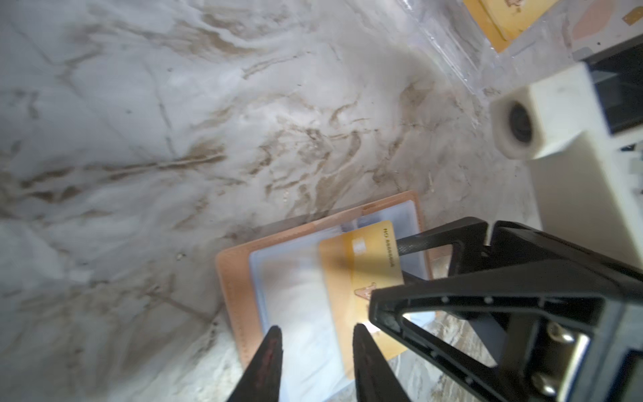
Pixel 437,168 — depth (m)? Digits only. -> 0.218
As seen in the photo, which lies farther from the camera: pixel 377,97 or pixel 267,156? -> pixel 377,97
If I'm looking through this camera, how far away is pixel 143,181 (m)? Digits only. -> 0.109
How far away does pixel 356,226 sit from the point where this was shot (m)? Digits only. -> 0.164
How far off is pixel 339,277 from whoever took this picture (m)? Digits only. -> 0.143
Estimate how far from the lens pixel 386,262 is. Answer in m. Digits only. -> 0.150
